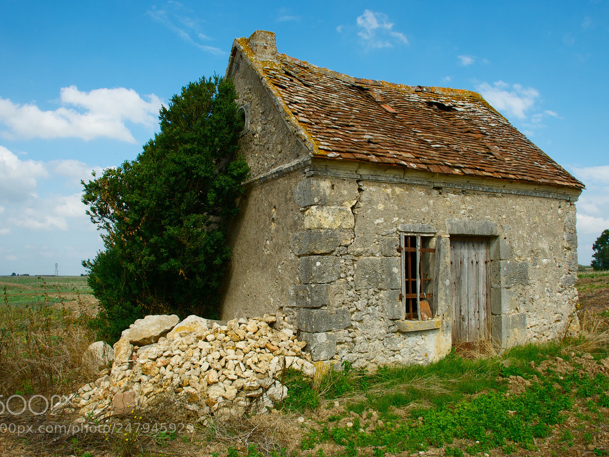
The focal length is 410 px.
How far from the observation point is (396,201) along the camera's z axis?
20.1 feet

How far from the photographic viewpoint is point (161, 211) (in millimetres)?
6983

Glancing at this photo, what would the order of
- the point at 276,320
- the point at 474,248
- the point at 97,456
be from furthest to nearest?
the point at 474,248 → the point at 276,320 → the point at 97,456

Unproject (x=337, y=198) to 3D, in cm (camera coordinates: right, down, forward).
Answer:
(47, -42, 574)

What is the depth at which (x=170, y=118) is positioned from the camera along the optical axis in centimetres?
833

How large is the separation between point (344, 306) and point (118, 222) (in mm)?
4112

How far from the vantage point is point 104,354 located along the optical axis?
5791 millimetres

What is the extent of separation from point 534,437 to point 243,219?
535 centimetres

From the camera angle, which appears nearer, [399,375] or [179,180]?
[399,375]

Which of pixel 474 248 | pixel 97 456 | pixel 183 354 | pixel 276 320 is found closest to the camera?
pixel 97 456

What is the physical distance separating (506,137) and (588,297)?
8313mm

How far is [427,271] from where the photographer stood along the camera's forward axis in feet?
21.4

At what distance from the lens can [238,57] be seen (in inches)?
330

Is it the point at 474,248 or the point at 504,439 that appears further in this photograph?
the point at 474,248

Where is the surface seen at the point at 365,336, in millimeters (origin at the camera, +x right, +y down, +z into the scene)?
(860, 1516, 5743)

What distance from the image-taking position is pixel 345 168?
5.76m

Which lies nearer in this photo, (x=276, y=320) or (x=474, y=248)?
(x=276, y=320)

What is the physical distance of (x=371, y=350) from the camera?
5.77 m

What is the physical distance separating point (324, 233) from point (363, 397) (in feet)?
7.07

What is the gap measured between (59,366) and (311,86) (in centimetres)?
609

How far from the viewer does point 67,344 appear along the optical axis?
6.05m

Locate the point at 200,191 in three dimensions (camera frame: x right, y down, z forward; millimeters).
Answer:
(-1858, -673, 7352)

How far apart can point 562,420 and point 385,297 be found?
2.52 meters
